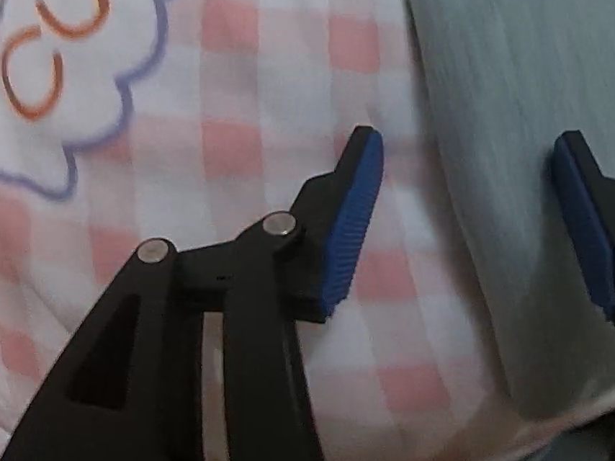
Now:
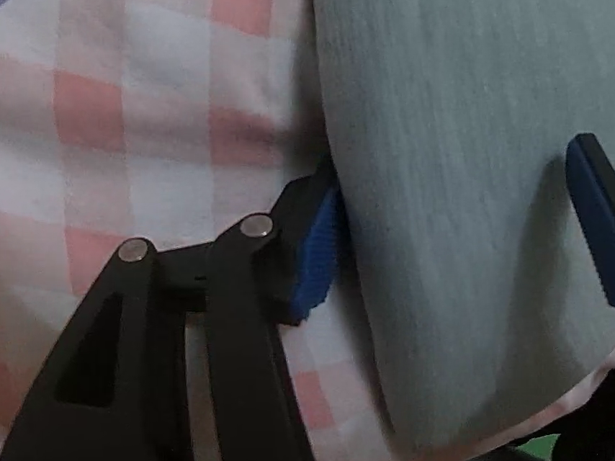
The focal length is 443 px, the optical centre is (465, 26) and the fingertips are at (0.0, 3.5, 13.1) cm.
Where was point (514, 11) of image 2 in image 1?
[586, 17]
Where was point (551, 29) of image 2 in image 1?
out of view
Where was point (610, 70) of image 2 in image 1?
out of view
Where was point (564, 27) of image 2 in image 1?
out of view
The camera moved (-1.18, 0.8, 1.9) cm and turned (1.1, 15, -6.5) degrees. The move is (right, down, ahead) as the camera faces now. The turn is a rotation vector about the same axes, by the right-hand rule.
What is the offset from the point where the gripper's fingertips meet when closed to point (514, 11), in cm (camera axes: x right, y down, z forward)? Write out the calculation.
In image 1: (586, 17)
Lens distortion: too large to triangulate
Depth by eye ≈ 12.6 cm
Right of the camera = (x - centre x) × depth / focal length = (514 - 465) × 12.6 / 443 = 1.4 cm
Down from the camera = (y - centre y) × depth / focal length = (11 - 26) × 12.6 / 443 = -0.4 cm
Offset = (right, down, depth) - fingertips = (1.4, -0.4, 12.6) - (0.0, 3.5, 13.1) = (1.4, -3.9, -0.5) cm
Between the fingers? no
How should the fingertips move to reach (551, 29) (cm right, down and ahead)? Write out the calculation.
In image 1: out of view, so can't triangulate
Depth by eye ≈ 13.4 cm
Right of the camera = (x - centre x) × depth / focal length = (551 - 465) × 13.4 / 443 = 2.6 cm
Down from the camera = (y - centre y) × depth / focal length = (29 - 26) × 13.4 / 443 = 0.1 cm
Offset = (right, down, depth) - fingertips = (2.6, 0.1, 13.4) - (0.0, 3.5, 13.1) = (2.6, -3.4, 0.3) cm
Between the fingers? no
